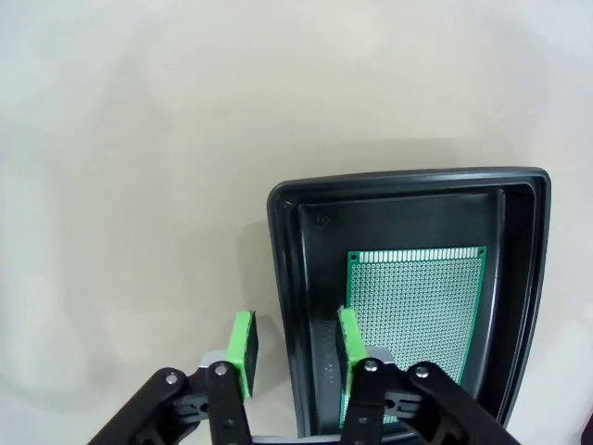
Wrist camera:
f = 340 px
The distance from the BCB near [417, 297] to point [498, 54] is 0.144 meters.
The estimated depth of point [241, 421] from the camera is 0.090 meters.
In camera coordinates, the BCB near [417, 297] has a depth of 0.170 meters.
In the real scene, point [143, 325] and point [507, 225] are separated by 0.212 meters, point to point.
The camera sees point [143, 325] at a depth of 0.171 meters.
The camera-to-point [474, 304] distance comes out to 0.172 meters.
